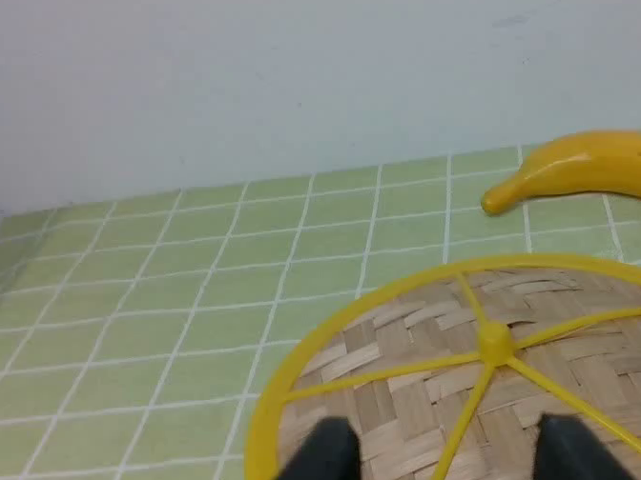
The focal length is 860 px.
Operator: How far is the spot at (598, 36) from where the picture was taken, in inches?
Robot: 20.2 in or so.
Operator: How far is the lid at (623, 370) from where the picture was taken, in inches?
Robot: 12.8 in or so.
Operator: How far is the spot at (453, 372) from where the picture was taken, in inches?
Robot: 13.4 in or so.
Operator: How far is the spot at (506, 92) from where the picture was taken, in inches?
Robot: 21.0 in or so.
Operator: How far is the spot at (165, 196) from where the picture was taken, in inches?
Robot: 22.7 in or so.
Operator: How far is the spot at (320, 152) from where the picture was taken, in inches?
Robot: 22.1 in or so.
